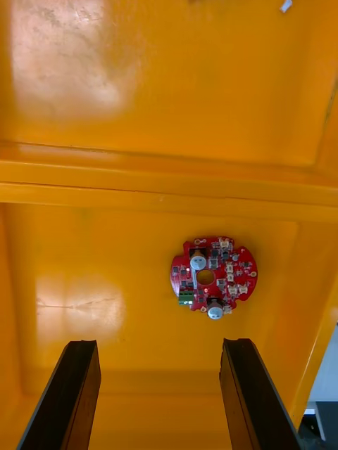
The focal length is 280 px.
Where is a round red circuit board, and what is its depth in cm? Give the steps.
Location: (204, 274)
Edge pixels: (175, 257), (251, 292)
Size in pixels = sqrt((251 - 175)^2 + (292 - 257)^2) = 84 px
Physical size: about 9.1 cm
Depth = focal length * physical size / size in pixels = 280 * 9.1 / 84 = 30.3 cm
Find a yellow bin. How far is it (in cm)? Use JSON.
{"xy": [108, 143], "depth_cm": 25.0}
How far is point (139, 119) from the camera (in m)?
0.245
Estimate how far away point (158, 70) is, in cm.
23.3
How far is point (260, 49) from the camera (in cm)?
23.2
